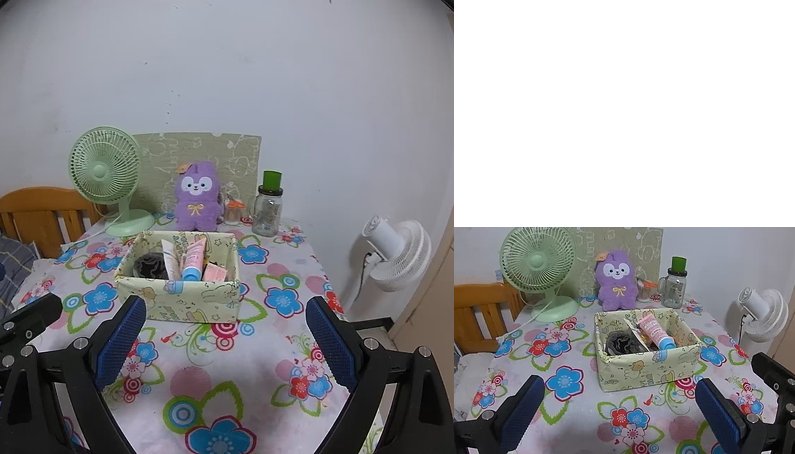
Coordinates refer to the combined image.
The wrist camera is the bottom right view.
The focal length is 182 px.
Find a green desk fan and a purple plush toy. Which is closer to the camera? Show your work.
Green desk fan: pixel (538, 266), depth ≈ 42.2 cm
Purple plush toy: pixel (616, 284), depth ≈ 59.9 cm
Depths: 42.2 < 59.9
Closer to the camera: green desk fan
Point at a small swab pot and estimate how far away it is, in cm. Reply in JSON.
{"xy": [644, 291], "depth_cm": 67.1}
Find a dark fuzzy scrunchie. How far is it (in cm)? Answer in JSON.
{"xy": [621, 343], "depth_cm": 33.9}
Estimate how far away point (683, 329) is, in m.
0.39
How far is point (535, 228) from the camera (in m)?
0.38
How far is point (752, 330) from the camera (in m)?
0.70
